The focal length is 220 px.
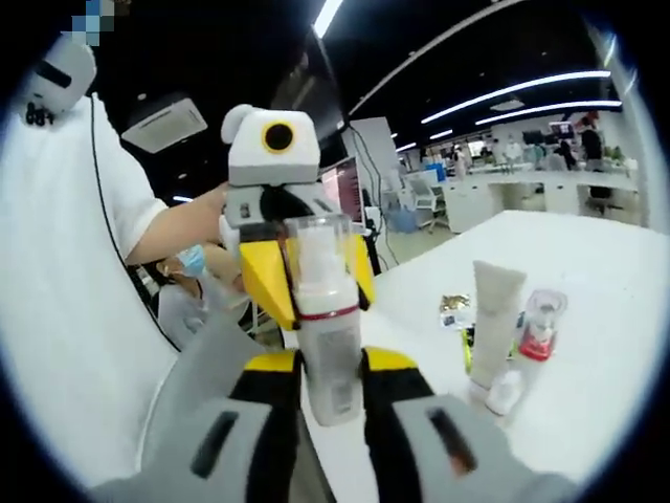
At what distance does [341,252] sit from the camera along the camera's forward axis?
83 mm

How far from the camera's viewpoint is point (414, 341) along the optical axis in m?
0.352

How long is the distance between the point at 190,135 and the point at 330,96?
3.007 meters

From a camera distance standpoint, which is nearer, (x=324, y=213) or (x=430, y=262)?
(x=324, y=213)

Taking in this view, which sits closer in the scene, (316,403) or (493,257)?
(316,403)

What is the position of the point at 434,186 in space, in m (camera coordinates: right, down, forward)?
(1.569, -0.985, 3.020)

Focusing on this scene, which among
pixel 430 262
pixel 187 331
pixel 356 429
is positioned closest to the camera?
pixel 356 429

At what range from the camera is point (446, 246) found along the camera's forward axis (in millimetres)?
710

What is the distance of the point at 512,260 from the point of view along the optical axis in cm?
45.3

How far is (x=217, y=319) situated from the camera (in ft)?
1.037

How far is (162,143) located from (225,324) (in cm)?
318.9

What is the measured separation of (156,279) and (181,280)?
89 mm

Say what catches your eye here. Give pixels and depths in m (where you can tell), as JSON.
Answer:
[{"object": "tube", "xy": [489, 324], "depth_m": 0.166}, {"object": "small bottle", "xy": [505, 391]}, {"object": "red-collared bottle", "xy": [538, 326]}]

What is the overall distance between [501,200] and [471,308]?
261.9 centimetres

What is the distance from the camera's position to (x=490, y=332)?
0.165 metres

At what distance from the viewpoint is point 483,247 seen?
1.948 feet

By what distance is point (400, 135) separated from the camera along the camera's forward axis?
4.703 metres

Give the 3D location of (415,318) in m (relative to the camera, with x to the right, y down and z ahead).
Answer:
(0.169, 0.140, 0.415)
